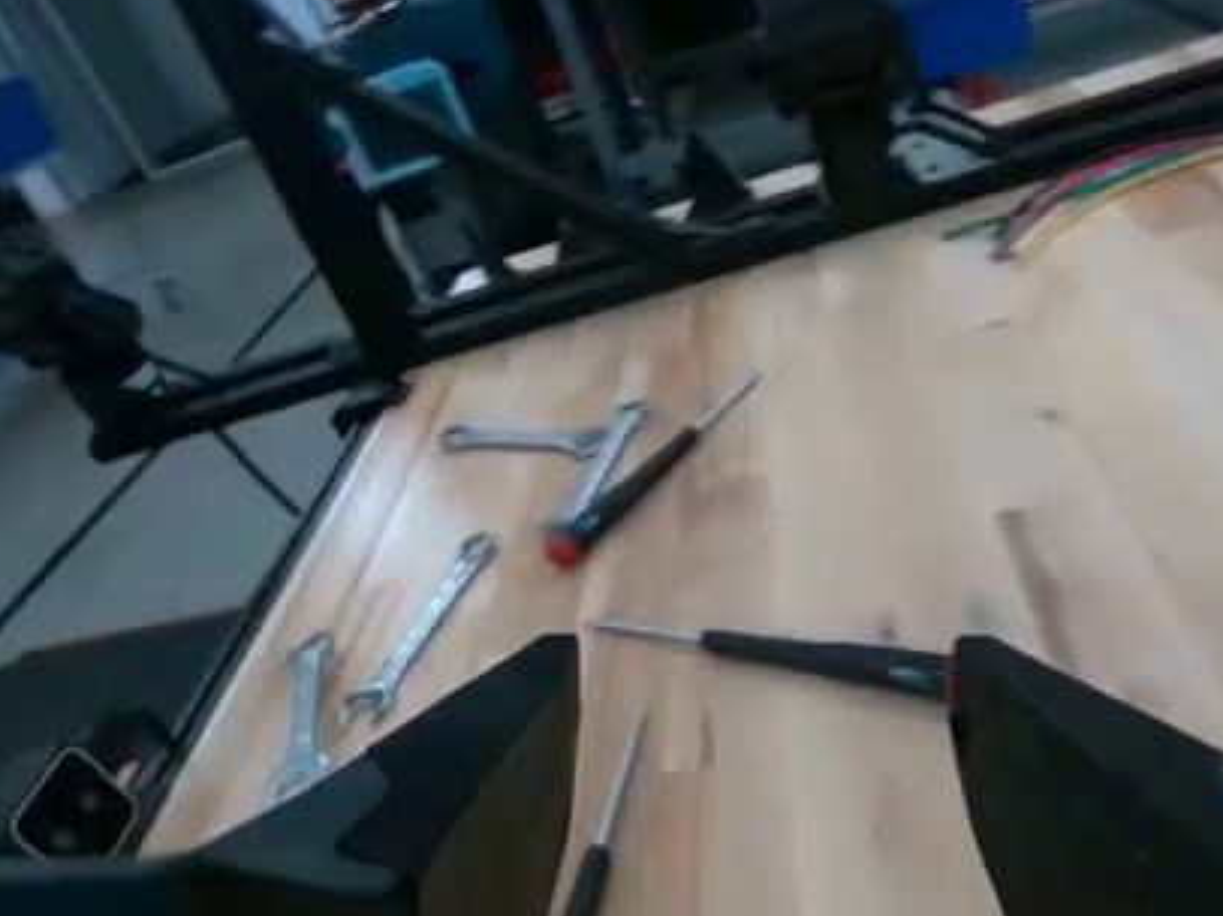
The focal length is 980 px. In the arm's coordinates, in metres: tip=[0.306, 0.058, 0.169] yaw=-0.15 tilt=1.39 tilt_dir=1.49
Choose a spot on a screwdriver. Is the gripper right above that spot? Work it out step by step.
Screwdriver: at (781, 655)
Going straight down, the gripper lands: below the picture
Gap right in the picture ≈ -0.030 m
Gap up in the picture ≈ 0.188 m
Picture right, in the arm's axes = (cos(yaw), sin(yaw)) = (cos(-0.15), sin(-0.15)) = (0.989, -0.149)
Picture up, in the arm's axes = (-sin(yaw), cos(yaw)) = (0.149, 0.989)
Move = gap right * picture right + gap up * picture up = -0.030 * (0.989, -0.149) + 0.188 * (0.149, 0.989) = (-0.002, 0.190) m
Target = tip + move = (0.306, 0.058) + (-0.002, 0.190) = (0.304, 0.248) m
Distance to move = sqrt((-0.002)^2 + 0.190^2) = 0.190 m
Lined up (within 0.02 m)? 0.190 >= 0.02, so no
